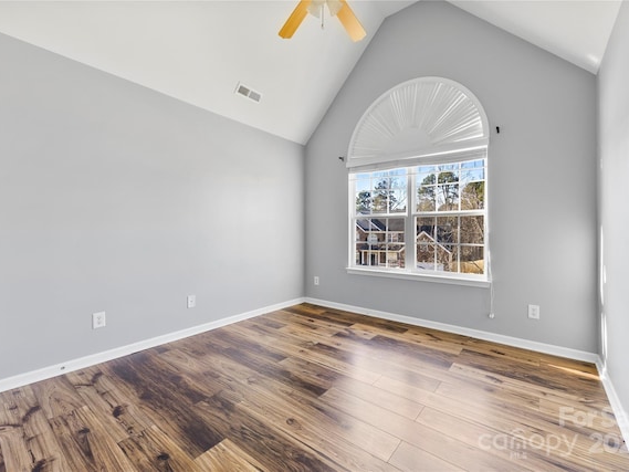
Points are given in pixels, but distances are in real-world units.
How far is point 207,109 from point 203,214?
44.3 inches

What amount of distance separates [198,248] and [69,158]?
4.23 ft

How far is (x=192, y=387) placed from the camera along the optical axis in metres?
2.06

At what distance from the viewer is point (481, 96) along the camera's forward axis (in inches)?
111

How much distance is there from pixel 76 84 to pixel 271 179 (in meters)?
2.07

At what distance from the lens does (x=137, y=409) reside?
5.95ft

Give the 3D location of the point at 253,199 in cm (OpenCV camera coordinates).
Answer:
(-76, -46, 367)

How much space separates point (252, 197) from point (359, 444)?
2845 millimetres

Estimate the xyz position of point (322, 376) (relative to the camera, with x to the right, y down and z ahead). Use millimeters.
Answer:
(60, 1054, 2189)

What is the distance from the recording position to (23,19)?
1.99m

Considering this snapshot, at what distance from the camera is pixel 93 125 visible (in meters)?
2.40

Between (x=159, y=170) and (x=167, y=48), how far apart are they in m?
1.05

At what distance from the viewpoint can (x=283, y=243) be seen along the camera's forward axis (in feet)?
13.3

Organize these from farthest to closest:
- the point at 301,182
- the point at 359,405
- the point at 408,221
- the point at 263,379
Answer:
the point at 301,182 > the point at 408,221 > the point at 263,379 > the point at 359,405

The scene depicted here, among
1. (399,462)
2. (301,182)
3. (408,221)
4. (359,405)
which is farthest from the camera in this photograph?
(301,182)

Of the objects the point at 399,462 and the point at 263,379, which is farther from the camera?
the point at 263,379

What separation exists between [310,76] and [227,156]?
54.0 inches

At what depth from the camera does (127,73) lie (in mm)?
2545

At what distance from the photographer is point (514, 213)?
8.79ft

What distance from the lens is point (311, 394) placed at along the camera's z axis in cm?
196

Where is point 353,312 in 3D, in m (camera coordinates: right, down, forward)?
(0.51, 0.99, 3.79)

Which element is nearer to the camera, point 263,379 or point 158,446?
point 158,446

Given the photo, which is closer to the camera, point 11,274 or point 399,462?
point 399,462
